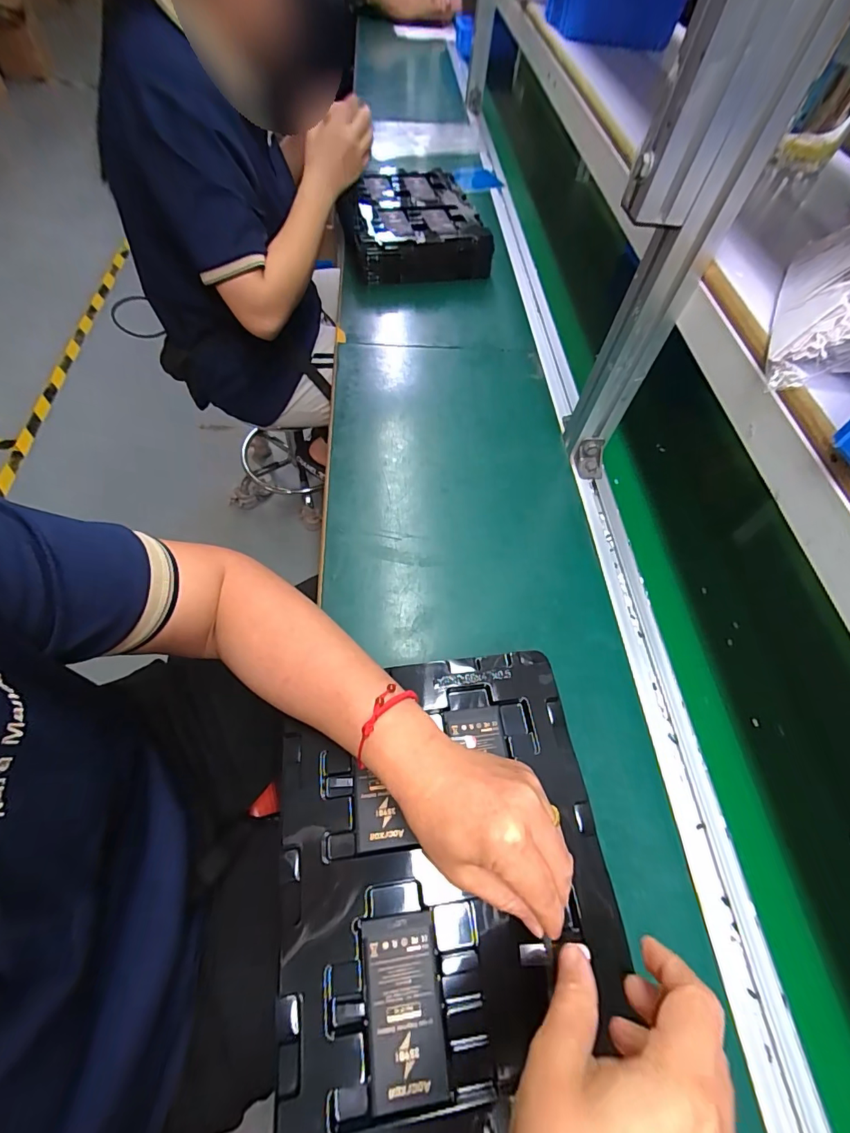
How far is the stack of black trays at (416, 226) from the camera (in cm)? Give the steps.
Opposite edges: (342, 234), (492, 234)
True size ≈ 26.3 cm
Size in the image = 492 - 342 = 150 px
Focal length ≈ 450 px
Depth = focal length · true size / size in the image = 450 · 26.3 / 150 = 78.9 cm
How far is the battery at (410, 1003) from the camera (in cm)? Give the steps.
Opposite edges: (394, 916), (413, 1112)
True size ≈ 11.9 cm
Size in the image = √((413 - 394)² + (1112 - 916)²) = 197 px
Depth = focal length · true size / size in the image = 450 · 11.9 / 197 = 27.2 cm
